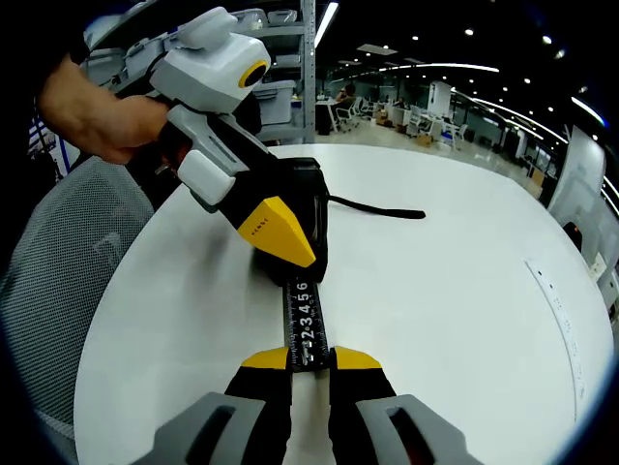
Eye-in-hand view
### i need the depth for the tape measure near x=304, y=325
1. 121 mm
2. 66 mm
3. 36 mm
1.

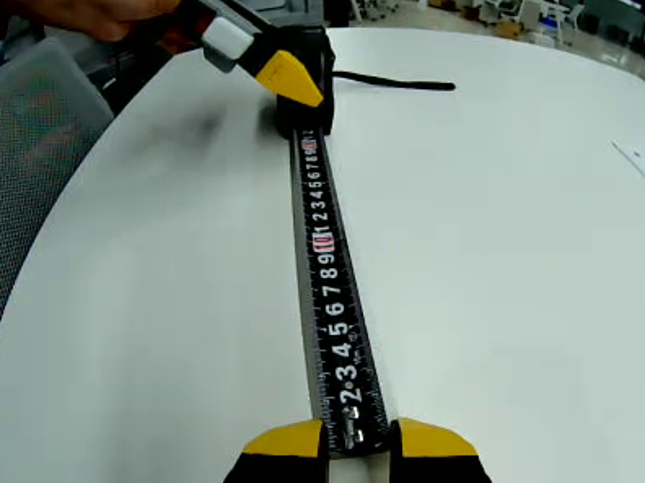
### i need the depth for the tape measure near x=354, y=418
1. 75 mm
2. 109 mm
2.

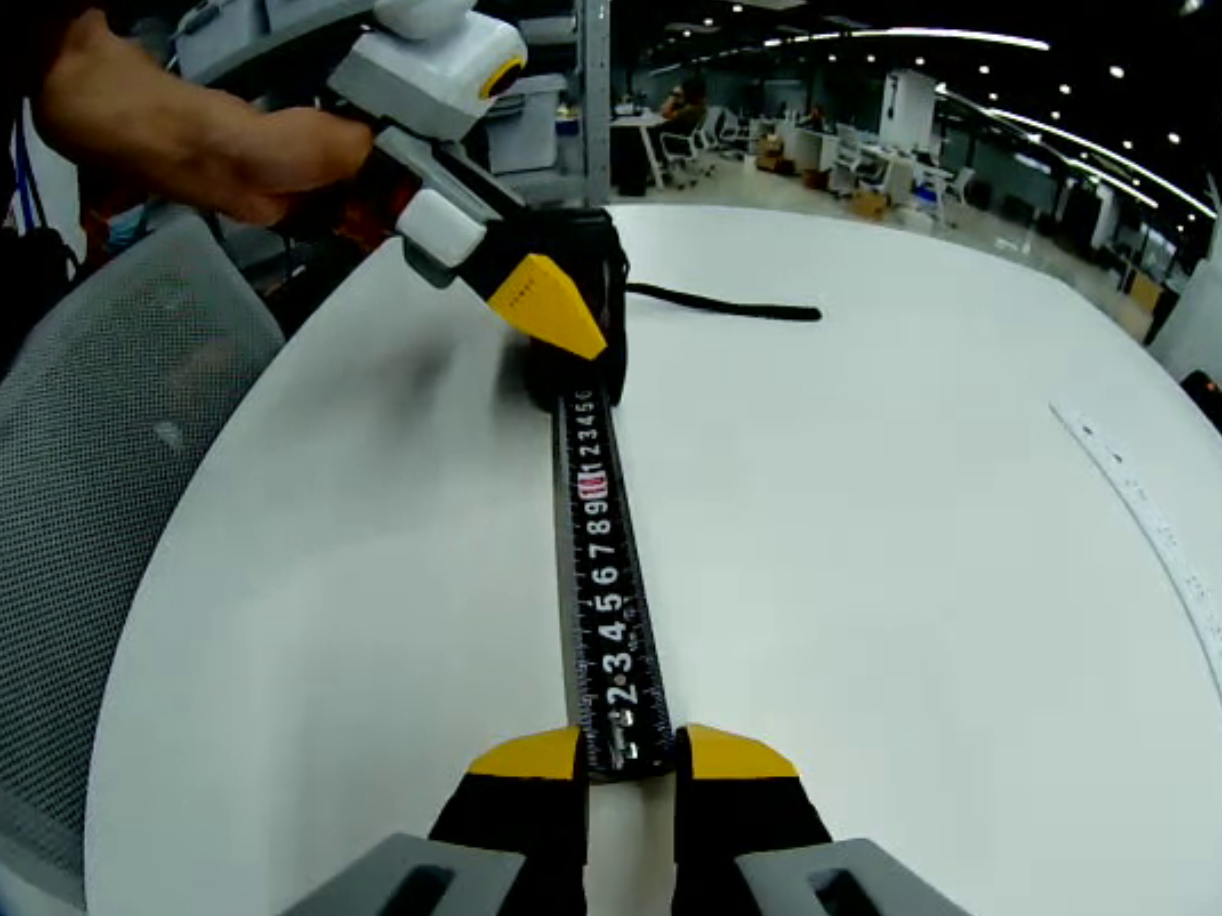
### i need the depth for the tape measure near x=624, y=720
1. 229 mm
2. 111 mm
2.

